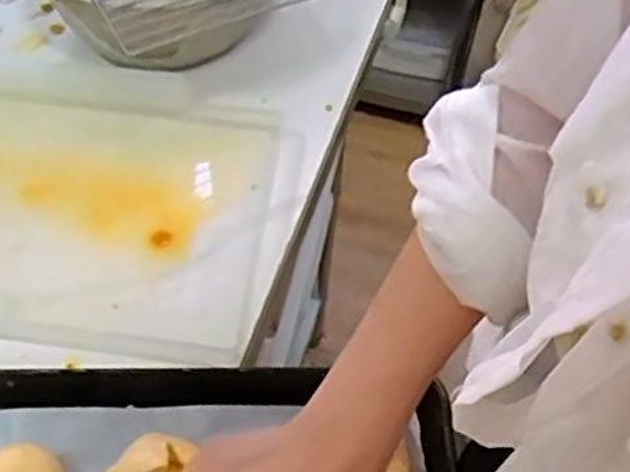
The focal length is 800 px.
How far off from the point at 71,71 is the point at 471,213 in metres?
0.521

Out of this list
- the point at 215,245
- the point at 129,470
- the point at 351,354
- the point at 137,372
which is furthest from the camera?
the point at 215,245

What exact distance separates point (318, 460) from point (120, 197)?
0.377 meters

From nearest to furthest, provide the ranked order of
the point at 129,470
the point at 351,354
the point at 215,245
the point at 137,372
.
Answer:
the point at 351,354 → the point at 129,470 → the point at 137,372 → the point at 215,245

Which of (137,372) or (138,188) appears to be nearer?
(137,372)

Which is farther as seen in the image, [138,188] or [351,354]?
[138,188]

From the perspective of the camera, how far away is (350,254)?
1.680 metres

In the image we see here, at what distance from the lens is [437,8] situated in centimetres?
158.9

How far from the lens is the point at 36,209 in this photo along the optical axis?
66.7cm

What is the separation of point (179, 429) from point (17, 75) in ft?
1.279

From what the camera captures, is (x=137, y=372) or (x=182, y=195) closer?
(x=137, y=372)

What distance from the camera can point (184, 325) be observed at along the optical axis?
59.8 cm

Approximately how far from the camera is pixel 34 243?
2.110ft

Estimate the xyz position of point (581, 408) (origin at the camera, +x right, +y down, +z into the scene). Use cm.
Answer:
(9.2, 5.9, 27.9)

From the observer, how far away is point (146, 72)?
0.758 m

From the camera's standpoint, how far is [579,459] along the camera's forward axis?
29.6 centimetres

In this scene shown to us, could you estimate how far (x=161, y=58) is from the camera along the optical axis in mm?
754

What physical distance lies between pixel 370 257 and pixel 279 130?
3.276 ft

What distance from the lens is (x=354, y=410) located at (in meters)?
0.379

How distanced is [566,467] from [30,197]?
514mm

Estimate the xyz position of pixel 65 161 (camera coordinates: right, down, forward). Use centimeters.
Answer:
(-22.0, -6.6, 70.2)

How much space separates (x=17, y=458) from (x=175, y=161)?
292 mm

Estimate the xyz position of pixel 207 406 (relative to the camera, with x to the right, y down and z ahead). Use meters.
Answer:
(-0.076, 0.119, 0.564)
